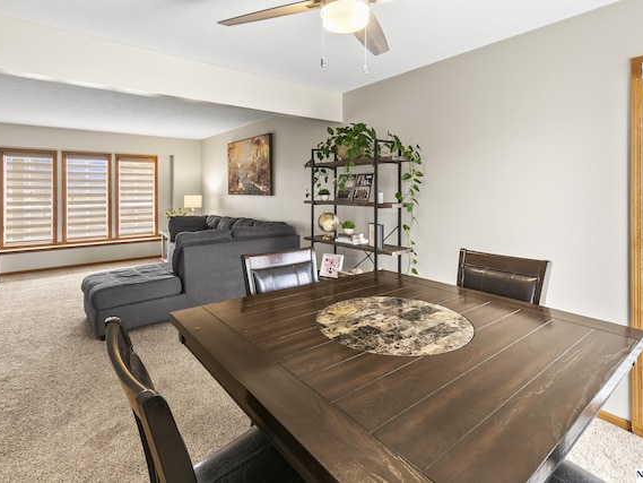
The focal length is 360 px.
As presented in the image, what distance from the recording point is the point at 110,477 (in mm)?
1707

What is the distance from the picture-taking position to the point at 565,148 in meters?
2.31

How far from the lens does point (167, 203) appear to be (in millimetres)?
7638

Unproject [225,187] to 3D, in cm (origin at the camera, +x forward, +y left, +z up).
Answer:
(689, 181, 102)

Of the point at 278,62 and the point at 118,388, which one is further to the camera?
the point at 278,62

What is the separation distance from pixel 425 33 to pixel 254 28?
46.9 inches

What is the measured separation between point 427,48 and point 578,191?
4.93 feet

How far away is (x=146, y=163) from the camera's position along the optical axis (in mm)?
7348

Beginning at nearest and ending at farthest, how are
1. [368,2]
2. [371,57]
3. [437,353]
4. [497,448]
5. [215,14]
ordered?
[497,448] → [437,353] → [368,2] → [215,14] → [371,57]

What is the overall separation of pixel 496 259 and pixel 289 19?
1.98m

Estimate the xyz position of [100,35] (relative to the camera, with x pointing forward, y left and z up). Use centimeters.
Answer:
(266, 160, 149)

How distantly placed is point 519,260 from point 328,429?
4.89ft

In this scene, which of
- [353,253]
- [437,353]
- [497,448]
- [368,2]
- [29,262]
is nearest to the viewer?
[497,448]

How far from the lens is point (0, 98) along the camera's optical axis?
4.46 m

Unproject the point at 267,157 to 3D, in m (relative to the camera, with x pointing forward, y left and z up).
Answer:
(5.38, 0.80, 1.24)

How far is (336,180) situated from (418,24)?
161cm

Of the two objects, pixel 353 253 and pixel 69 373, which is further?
pixel 353 253

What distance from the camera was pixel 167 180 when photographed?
7638mm

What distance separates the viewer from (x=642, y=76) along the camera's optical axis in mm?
1956

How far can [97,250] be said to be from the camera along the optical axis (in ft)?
22.3

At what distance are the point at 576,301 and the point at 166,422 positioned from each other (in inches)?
99.6

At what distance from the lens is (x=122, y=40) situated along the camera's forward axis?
2742 millimetres

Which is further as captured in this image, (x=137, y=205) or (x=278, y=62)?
(x=137, y=205)
